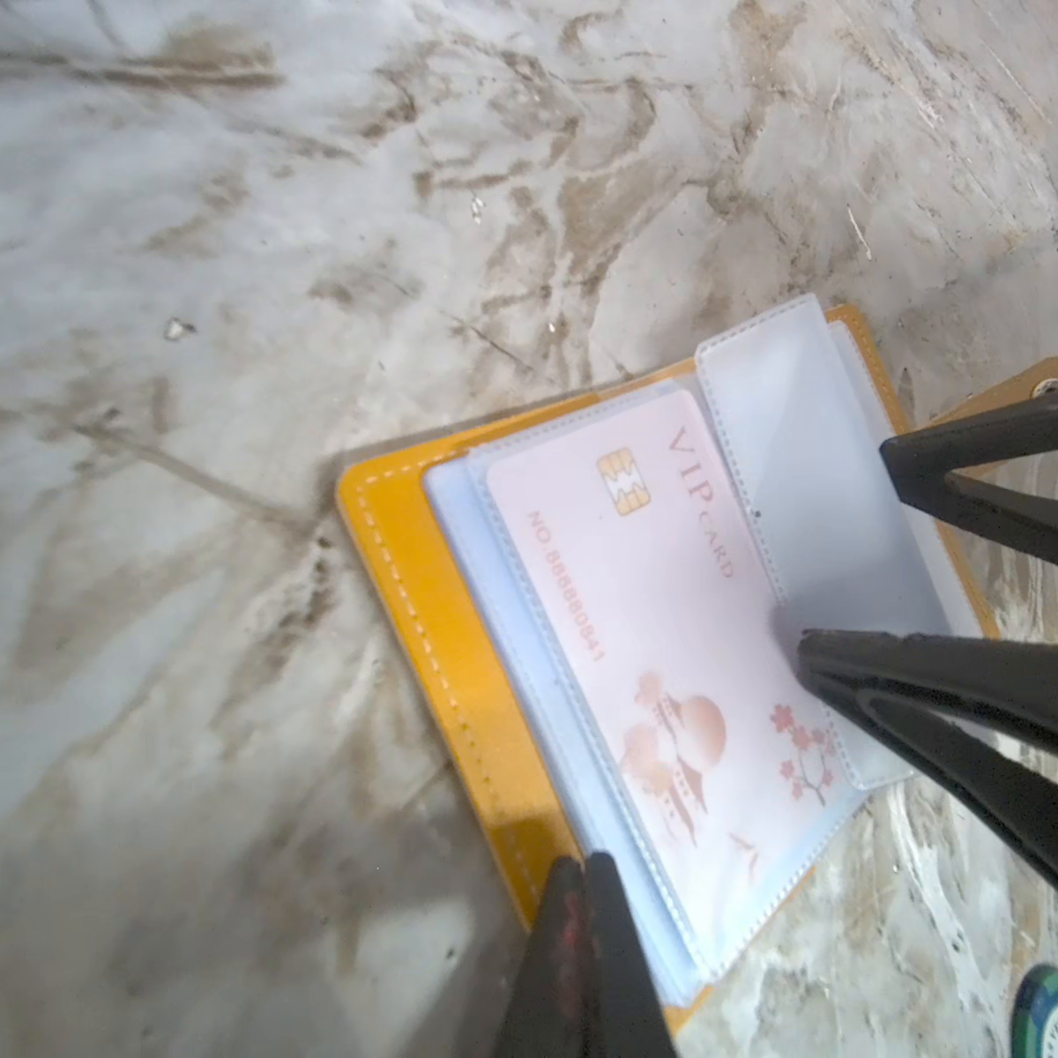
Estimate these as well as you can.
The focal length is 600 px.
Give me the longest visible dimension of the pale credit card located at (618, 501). 86 mm
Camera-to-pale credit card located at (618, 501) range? 112 mm
